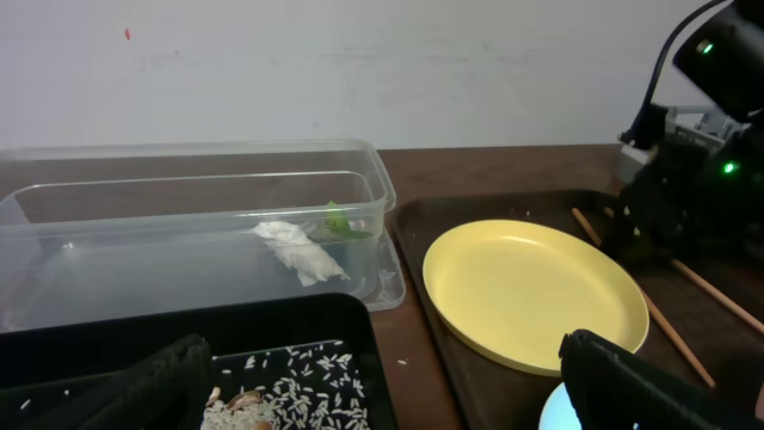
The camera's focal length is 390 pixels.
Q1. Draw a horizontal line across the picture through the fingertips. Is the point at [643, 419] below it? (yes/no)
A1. Yes

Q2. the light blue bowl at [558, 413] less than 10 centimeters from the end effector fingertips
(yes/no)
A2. No

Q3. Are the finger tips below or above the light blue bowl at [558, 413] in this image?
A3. Above

